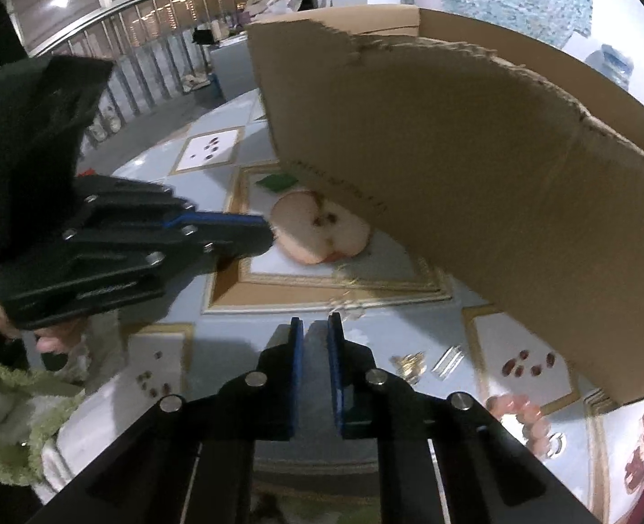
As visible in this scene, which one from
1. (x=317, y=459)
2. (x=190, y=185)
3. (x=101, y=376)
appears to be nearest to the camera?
(x=317, y=459)

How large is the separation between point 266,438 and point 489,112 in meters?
0.119

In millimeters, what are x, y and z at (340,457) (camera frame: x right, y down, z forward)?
(8, 82, 95)

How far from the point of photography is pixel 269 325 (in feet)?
0.438

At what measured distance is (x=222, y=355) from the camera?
12.6 centimetres

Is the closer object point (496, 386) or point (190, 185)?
point (496, 386)

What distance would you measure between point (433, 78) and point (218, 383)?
0.154m

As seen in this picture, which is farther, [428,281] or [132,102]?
[132,102]

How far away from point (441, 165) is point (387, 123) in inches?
1.07

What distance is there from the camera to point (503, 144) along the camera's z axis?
0.229 ft

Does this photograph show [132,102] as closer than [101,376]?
No

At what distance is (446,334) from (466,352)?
0.045 ft

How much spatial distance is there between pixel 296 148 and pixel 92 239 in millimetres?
125

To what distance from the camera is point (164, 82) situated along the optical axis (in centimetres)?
168.1

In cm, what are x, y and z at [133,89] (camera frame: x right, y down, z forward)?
(-150.0, -138.8, 152.5)

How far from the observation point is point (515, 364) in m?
0.106

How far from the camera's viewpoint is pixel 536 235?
0.081 meters

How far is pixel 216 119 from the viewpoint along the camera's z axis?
27.6 centimetres

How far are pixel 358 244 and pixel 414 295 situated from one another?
0.141 ft

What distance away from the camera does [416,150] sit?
0.100 metres

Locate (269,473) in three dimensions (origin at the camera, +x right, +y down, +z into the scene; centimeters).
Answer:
(-2.2, 9.1, 9.2)

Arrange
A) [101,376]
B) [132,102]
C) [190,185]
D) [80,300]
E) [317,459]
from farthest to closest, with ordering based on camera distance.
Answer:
[132,102], [190,185], [101,376], [317,459], [80,300]

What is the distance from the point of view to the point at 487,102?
6.3 cm
